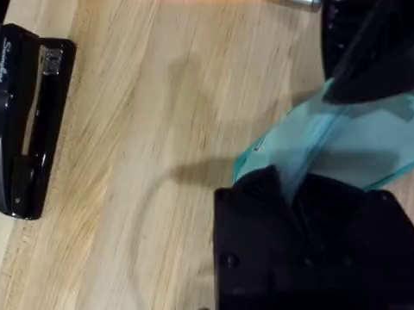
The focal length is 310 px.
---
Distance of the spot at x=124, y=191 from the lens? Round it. 12 inches
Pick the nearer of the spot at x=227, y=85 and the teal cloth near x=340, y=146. the teal cloth near x=340, y=146
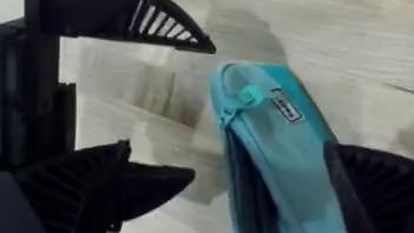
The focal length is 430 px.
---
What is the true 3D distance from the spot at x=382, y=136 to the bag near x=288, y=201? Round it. 5 inches
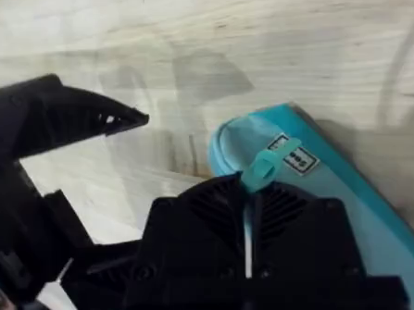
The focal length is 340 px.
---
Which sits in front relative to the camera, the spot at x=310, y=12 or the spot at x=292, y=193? the spot at x=292, y=193
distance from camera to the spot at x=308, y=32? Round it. 10 inches
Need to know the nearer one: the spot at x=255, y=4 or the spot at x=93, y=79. the spot at x=255, y=4
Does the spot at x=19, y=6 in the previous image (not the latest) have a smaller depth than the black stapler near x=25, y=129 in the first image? no
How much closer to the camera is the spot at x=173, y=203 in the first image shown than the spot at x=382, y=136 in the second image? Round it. 2 inches
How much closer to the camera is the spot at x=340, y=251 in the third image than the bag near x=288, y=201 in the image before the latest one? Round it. 6 inches
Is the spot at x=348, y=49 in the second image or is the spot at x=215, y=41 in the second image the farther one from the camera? the spot at x=215, y=41 in the second image
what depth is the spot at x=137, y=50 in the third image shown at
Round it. 15 inches
